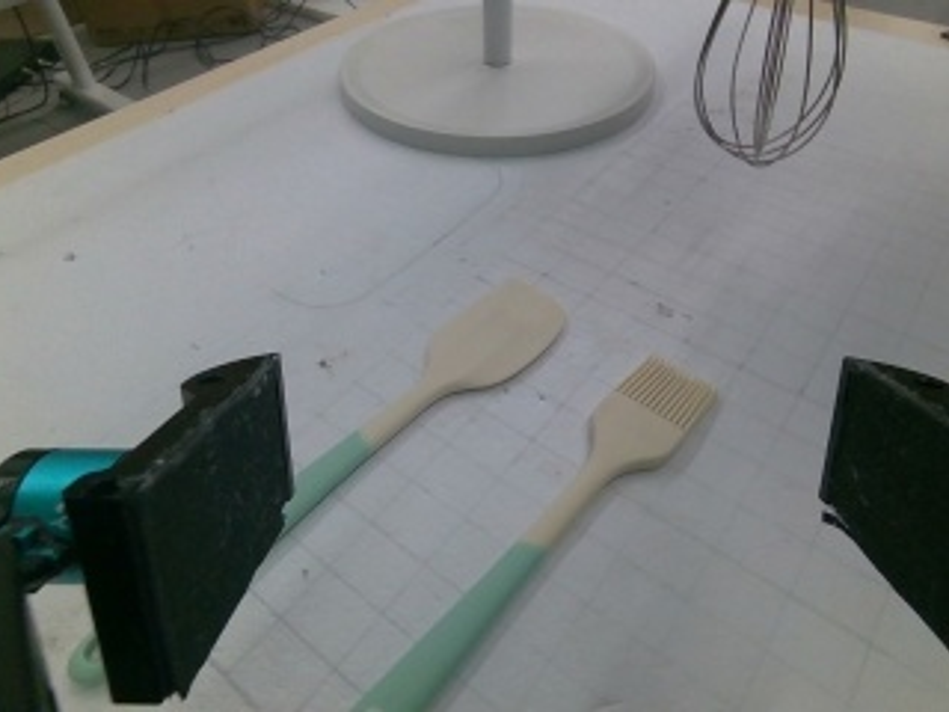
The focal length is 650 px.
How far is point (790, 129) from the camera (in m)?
0.387
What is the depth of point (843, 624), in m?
0.189
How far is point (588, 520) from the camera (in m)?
0.213
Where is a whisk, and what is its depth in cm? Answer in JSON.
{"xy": [787, 120], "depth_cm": 39.5}
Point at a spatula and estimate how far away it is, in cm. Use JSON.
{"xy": [647, 413], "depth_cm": 23.2}
